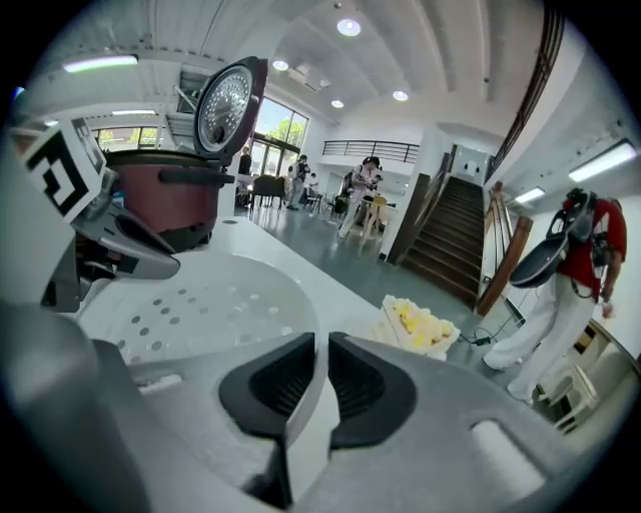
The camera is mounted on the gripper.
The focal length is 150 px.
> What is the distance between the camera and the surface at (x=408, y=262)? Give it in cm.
approximately 200.6 cm
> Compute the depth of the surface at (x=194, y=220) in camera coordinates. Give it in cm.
approximately 22.3 cm
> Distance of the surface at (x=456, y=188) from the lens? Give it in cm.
approximately 320.8 cm
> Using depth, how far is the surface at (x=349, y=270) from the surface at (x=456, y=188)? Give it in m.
approximately 4.333 m
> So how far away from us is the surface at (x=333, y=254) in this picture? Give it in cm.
approximately 201.0 cm
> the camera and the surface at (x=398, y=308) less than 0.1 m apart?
no
